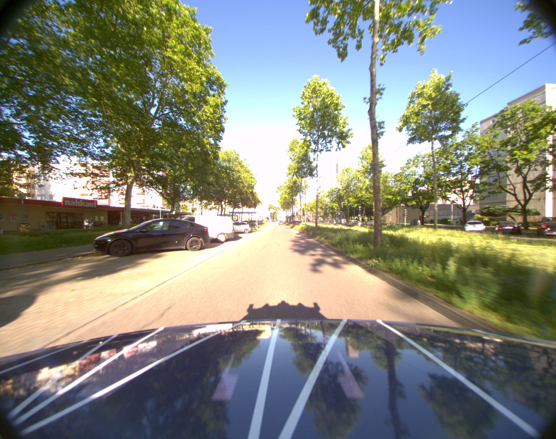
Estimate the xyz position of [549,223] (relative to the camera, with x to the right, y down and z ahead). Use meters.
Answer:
(23.40, 0.13, 16.93)

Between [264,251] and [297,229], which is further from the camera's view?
[297,229]

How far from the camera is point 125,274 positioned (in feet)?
20.0

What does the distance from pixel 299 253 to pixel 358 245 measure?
9.42ft

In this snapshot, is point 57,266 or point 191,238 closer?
point 57,266

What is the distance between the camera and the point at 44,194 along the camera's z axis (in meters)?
55.2

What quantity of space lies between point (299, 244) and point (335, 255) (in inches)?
179

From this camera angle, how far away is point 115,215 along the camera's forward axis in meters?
38.2

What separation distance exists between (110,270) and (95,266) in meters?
1.04

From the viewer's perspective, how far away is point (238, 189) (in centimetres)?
4512

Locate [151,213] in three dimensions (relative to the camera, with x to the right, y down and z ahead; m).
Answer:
(-31.21, -1.99, 47.64)

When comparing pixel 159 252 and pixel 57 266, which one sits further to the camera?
pixel 159 252

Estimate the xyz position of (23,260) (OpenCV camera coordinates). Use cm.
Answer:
(-945, 144, 720)

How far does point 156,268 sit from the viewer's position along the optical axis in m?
6.88

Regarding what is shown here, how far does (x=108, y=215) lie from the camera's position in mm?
38128

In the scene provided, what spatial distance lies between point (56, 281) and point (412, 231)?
908 inches

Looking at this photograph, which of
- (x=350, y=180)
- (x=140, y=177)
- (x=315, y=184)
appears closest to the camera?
(x=315, y=184)

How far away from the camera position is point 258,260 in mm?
8117

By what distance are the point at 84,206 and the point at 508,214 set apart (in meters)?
63.6

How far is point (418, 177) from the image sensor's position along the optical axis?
41.5 metres

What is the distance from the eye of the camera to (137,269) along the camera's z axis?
6.74 meters

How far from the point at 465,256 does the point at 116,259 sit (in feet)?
39.5

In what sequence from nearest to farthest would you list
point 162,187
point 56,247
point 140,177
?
point 56,247 < point 140,177 < point 162,187
